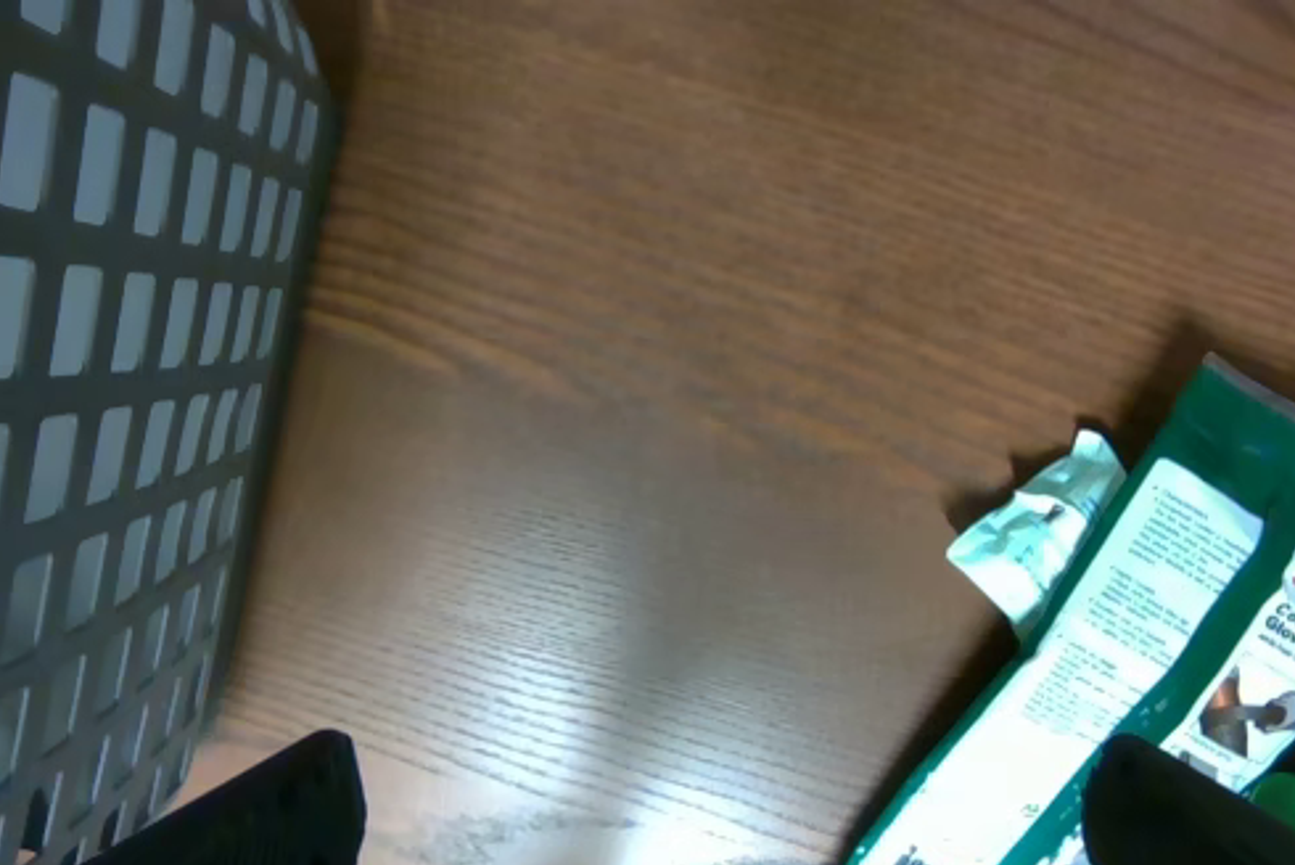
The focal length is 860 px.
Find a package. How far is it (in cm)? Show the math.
Position in the image: (1013, 551)
Endpoints: (986, 592), (1122, 470)
Span in the image = √((1122 - 986)² + (592 - 470)²) = 183 px
Actual span ≈ 7.6 cm
Depth = focal length × actual span / span in the image = 860 × 7.6 / 183 = 35.7 cm
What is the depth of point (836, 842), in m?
0.400
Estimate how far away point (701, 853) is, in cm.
40.1
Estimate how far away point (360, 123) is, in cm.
35.6
